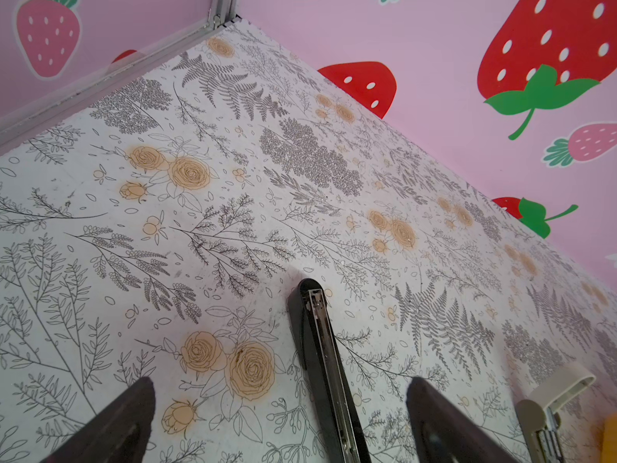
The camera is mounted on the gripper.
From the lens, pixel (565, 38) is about 425 millimeters away.
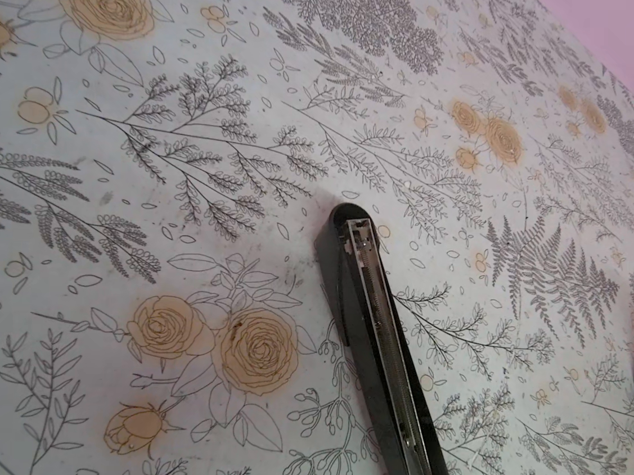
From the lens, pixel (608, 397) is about 250 millimeters away.
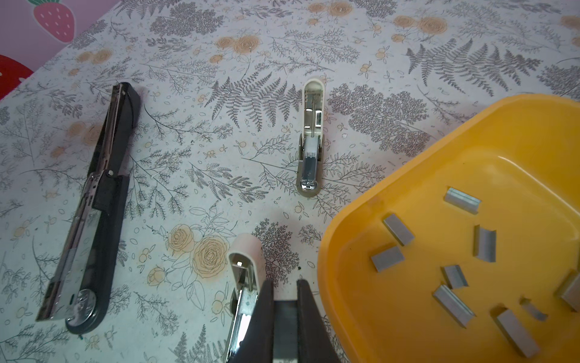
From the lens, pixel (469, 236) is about 183 millimeters away.
